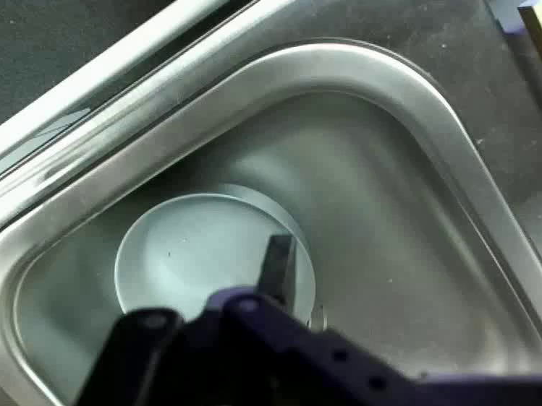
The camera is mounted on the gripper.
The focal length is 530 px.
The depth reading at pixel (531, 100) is 33 cm.
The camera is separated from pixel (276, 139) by 50 cm.
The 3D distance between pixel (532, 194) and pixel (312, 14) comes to 19 cm.
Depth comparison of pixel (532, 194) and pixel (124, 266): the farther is pixel (124, 266).
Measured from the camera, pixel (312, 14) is 33 cm away.
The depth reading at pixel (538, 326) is 37 cm.
